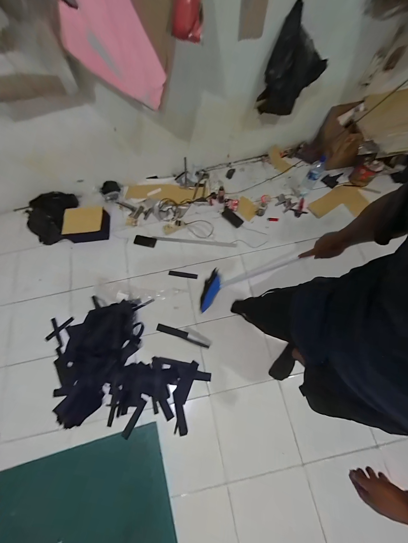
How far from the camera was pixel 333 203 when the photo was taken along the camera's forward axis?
59.72 inches

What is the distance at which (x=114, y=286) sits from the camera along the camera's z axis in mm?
1337

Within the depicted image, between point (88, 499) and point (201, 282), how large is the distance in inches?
55.44

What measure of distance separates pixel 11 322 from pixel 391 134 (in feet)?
9.064

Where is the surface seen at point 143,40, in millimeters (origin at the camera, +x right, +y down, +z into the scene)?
(-228, -873, 754)

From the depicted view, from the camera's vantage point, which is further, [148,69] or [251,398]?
[251,398]

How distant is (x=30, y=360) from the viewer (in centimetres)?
127.5

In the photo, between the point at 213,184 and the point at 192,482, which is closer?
the point at 192,482

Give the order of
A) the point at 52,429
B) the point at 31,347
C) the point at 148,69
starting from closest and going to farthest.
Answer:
1. the point at 148,69
2. the point at 52,429
3. the point at 31,347

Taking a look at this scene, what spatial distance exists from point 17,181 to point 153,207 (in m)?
1.042

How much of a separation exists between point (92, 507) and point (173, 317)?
113.7 cm

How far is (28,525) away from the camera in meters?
1.020

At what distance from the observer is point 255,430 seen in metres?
1.102

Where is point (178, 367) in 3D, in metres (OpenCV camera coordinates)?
(-0.152, 0.578, 1.206)

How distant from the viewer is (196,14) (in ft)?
2.431

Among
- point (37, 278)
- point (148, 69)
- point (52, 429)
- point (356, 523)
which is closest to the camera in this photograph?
point (148, 69)

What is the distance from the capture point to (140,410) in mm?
1143

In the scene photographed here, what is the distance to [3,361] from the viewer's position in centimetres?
130.1

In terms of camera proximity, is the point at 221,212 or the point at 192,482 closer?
the point at 192,482

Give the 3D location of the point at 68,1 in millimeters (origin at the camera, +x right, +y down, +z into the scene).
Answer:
(-467, -935, 689)

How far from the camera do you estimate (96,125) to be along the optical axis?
1286 mm

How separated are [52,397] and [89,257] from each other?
93.4 cm

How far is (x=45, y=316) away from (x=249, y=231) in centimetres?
154.4
